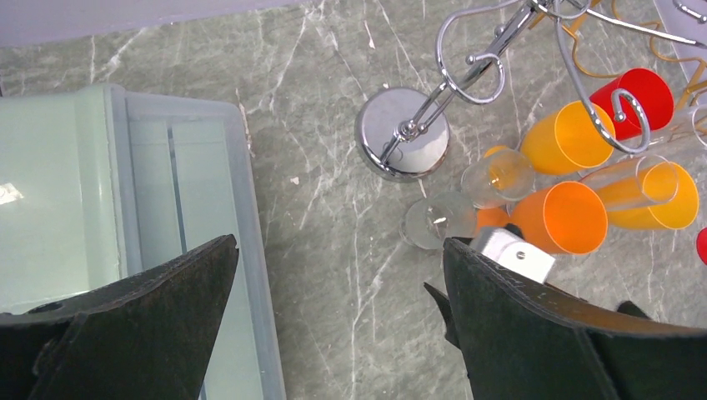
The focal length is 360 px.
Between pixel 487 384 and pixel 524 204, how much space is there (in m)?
0.379

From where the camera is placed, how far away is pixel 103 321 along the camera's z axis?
71mm

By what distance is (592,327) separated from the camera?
61 millimetres

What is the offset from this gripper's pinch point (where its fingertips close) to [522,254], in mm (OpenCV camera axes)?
(116, 16, 82)

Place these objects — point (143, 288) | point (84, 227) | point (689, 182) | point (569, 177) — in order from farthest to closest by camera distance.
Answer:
point (569, 177) > point (689, 182) > point (84, 227) > point (143, 288)

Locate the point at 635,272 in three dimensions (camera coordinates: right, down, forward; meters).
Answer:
(0.477, 0.118, 0.599)

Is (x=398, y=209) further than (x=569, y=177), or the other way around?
(x=569, y=177)

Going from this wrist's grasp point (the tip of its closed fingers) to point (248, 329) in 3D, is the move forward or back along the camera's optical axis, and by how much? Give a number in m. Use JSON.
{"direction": "forward", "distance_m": 0.160}

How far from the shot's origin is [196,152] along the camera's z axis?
12.58 inches

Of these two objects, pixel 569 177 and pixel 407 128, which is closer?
pixel 407 128

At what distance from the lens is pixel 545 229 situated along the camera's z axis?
0.393 metres

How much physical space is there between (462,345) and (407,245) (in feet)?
1.342

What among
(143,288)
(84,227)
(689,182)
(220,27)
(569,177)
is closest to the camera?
(143,288)

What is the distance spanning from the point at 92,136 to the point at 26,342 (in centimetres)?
26.4

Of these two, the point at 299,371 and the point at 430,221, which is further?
the point at 430,221

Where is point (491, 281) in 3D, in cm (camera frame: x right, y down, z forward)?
(3.8, 2.1, 9.7)

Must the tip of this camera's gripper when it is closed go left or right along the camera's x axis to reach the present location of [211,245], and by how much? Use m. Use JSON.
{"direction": "left", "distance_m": 0.045}

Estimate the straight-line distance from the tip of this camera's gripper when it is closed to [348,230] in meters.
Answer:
0.367

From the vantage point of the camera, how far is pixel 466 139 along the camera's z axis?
22.67 inches

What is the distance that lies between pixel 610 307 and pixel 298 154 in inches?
21.87

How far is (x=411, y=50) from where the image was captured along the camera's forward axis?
0.582 meters

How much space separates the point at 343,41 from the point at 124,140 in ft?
1.262

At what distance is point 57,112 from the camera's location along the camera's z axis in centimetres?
26.1

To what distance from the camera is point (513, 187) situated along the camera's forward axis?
0.467 meters

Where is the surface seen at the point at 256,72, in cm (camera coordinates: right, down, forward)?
(-14.1, -18.9, 52.5)

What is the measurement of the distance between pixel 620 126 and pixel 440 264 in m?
0.292

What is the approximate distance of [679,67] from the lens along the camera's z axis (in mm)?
692
